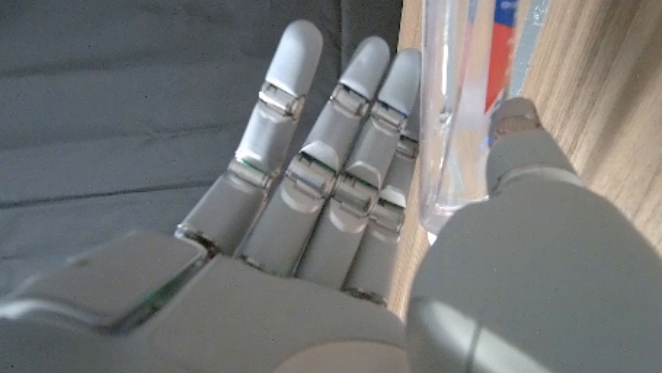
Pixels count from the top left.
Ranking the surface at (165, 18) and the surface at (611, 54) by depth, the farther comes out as the surface at (165, 18).
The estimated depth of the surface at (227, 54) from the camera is 467mm.
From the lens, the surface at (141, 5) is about 428mm away.
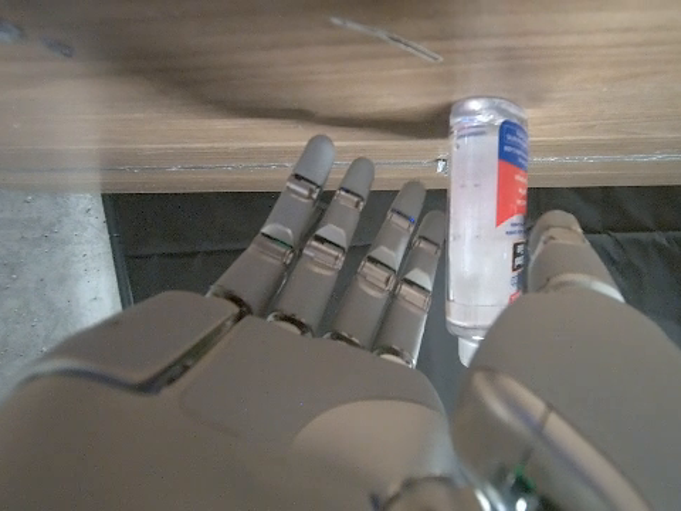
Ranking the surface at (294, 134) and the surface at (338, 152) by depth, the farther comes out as the surface at (338, 152).
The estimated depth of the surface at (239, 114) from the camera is 158mm.
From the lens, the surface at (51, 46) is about 102mm away.
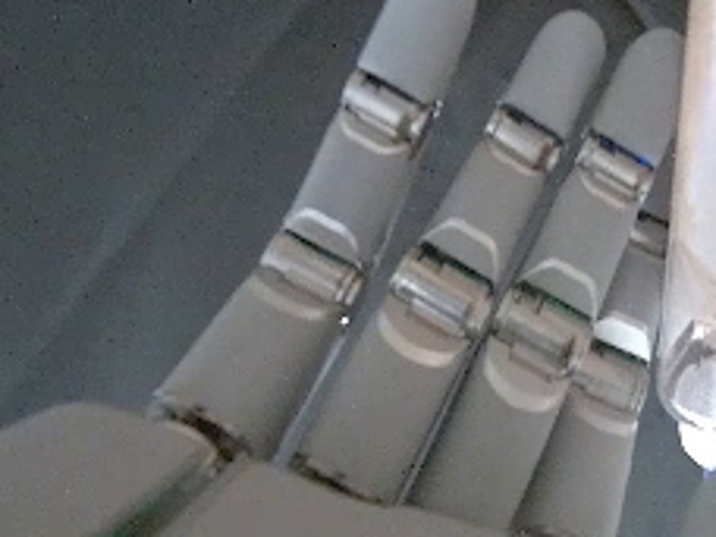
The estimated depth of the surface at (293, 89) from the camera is 517mm.
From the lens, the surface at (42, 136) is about 554mm away.
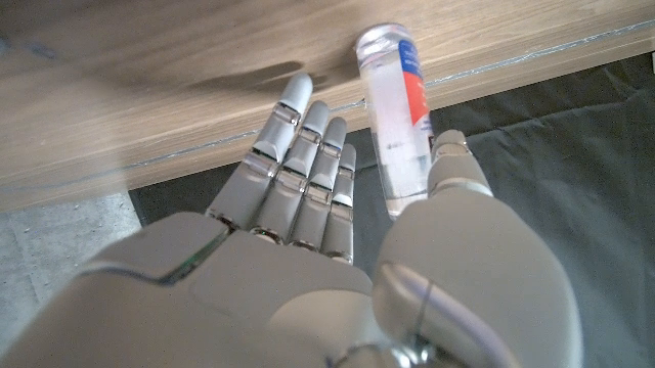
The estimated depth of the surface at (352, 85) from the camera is 202mm.
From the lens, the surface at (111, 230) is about 557mm away.
